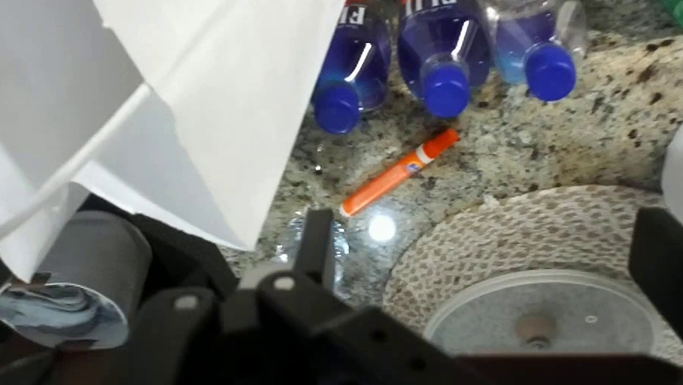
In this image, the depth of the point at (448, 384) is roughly 3.1 inches.
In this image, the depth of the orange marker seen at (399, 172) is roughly 18.2 inches.
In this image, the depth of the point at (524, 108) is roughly 16.7 inches.
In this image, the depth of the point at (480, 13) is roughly 15.3 inches.
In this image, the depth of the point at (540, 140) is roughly 17.4 inches.
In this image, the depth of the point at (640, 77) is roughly 15.5 inches.
